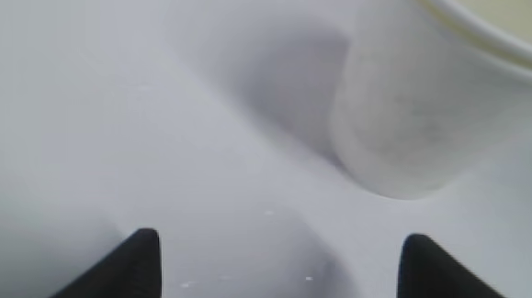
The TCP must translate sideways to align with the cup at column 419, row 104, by 4 centimetres right.
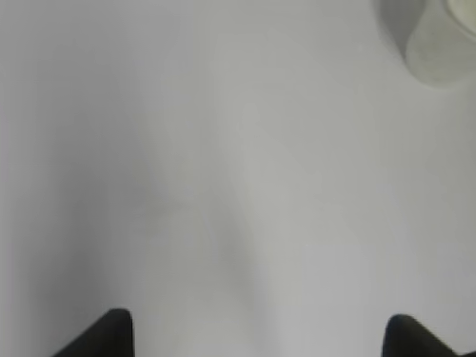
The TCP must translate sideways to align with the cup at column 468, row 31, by 13 centimetres right.
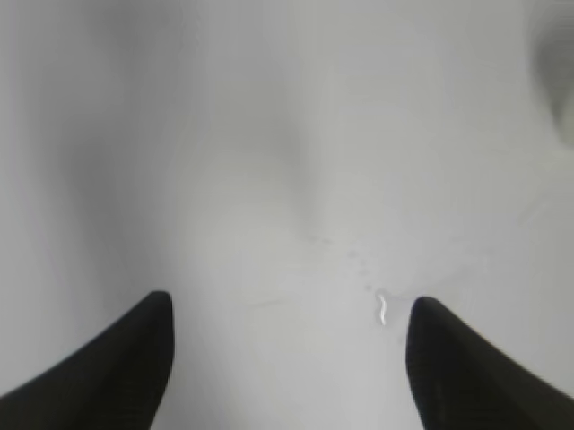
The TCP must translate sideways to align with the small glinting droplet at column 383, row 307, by 6 centimetres right.
